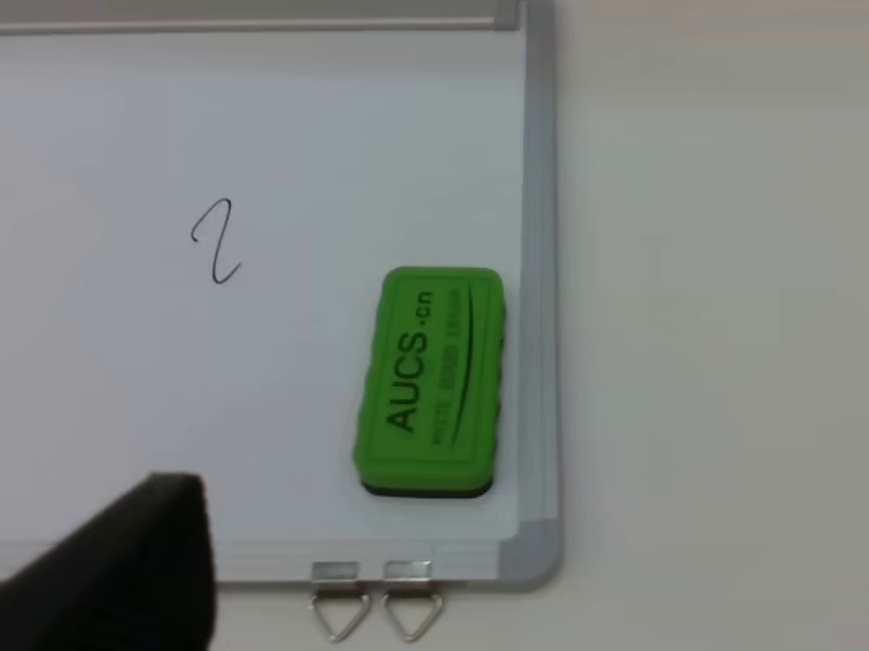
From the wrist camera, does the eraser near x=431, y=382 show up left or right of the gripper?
left
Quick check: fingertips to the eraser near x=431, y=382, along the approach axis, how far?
28.2 centimeters
